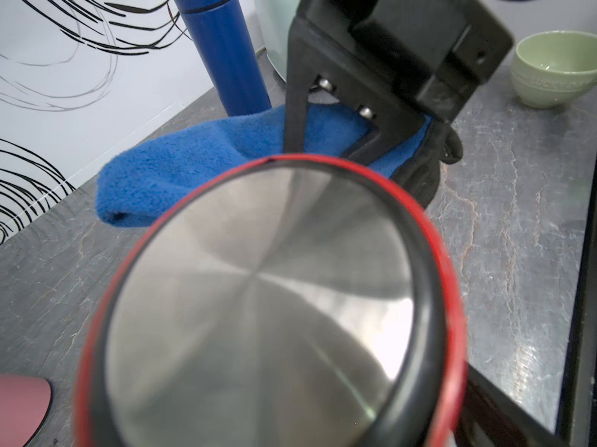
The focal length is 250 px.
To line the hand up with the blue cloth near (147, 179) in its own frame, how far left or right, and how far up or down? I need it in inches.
2.9 in left, 2.2 in up.
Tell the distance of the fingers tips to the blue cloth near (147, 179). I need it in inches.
4.0 in.
